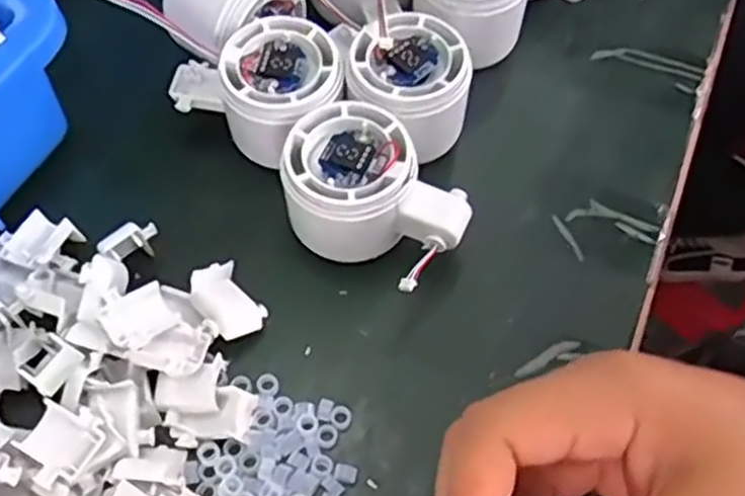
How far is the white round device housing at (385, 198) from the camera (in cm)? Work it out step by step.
Opposite edges: (294, 125), (429, 260)
True span: about 8.6 cm
Span in the image = sqrt((429 - 294)^2 + (260 - 125)^2) = 191 px
Focal length: about 730 px
Depth = focal length * true span / span in the image = 730 * 8.6 / 191 = 32.9 cm
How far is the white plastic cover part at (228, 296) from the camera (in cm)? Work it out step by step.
Opposite edges: (201, 269), (247, 335)
True span: about 3.6 cm
Span in the image = sqrt((247 - 201)^2 + (335 - 269)^2) = 80 px
Depth = focal length * true span / span in the image = 730 * 3.6 / 80 = 32.9 cm
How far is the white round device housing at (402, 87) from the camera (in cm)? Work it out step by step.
Opposite edges: (419, 13), (419, 163)
True span: about 7.2 cm
Span in the image = 163 - 13 = 150 px
Depth = focal length * true span / span in the image = 730 * 7.2 / 150 = 35.0 cm
